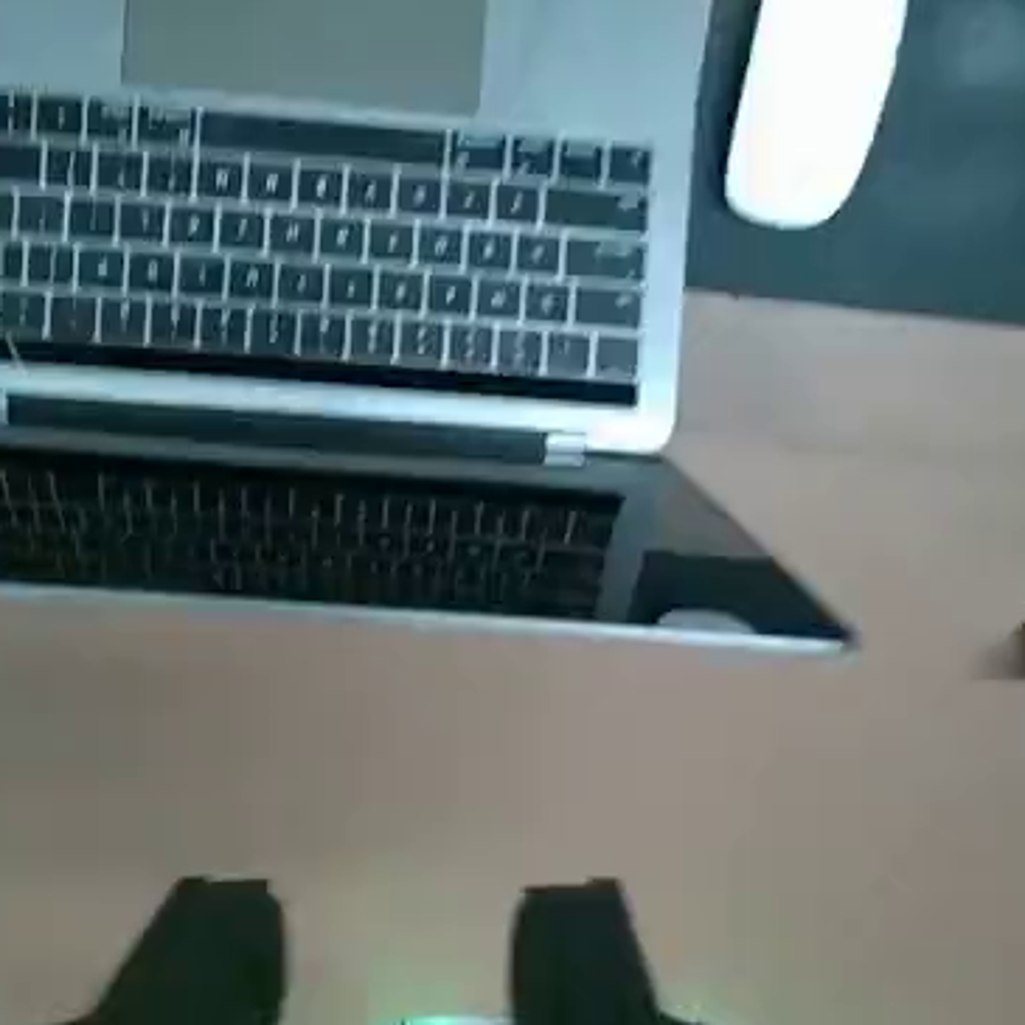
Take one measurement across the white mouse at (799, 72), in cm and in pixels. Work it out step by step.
True span ≈ 6.0 cm
Opposite edges: (751, 61), (888, 92)
Apparent span = √((888 - 751)² + (92 - 61)²) = 140 px
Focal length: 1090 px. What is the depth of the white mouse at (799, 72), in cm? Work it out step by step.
Distance = focal length × true span / apparent span = 1090 × 6.0 / 140 = 46.7 cm
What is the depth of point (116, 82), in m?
0.416
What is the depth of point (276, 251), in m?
0.421
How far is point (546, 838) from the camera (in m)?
0.605
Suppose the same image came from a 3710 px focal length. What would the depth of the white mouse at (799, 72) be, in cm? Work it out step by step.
Distance = focal length × true span / apparent span = 3710 × 6.0 / 140 = 159.0 cm
